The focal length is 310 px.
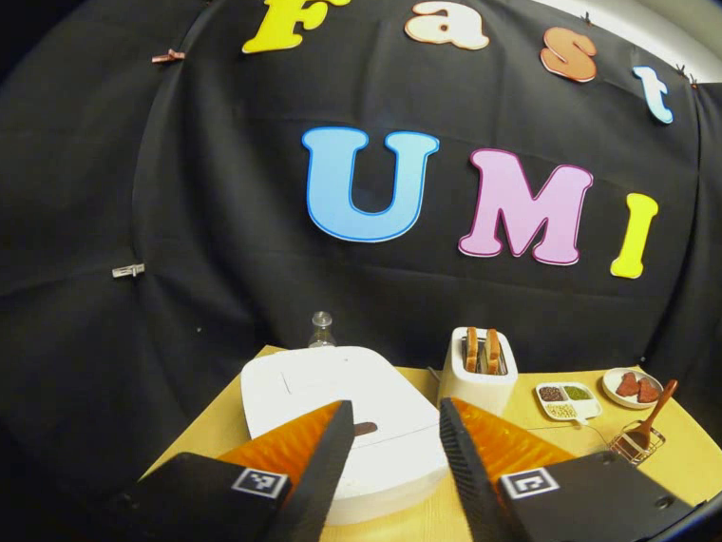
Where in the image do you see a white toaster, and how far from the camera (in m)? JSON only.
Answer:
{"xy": [481, 370], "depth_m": 0.496}

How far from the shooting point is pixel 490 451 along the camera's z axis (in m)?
0.09

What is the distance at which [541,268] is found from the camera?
683mm

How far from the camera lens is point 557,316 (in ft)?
2.29

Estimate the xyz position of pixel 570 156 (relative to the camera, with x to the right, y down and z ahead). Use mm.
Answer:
(533, -338, 595)

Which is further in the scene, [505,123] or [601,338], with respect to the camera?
[601,338]

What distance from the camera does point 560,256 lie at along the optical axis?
2.200 feet

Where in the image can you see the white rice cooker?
(315, 391)

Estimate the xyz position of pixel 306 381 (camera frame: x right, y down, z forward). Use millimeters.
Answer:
(-82, 182, 411)

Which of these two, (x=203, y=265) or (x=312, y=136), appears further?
(x=203, y=265)

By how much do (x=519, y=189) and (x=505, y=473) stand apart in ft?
2.42

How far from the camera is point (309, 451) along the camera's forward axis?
9.7 centimetres

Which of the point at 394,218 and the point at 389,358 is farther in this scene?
the point at 389,358

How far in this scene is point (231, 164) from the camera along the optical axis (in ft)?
2.23

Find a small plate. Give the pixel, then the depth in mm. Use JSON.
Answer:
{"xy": [631, 387], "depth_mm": 494}

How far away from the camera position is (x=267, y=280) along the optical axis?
0.74 meters

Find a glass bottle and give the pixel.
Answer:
(320,331)

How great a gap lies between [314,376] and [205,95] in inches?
32.51

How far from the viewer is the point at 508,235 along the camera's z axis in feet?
2.23

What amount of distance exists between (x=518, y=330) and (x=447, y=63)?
824mm

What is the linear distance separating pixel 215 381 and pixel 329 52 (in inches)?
44.52
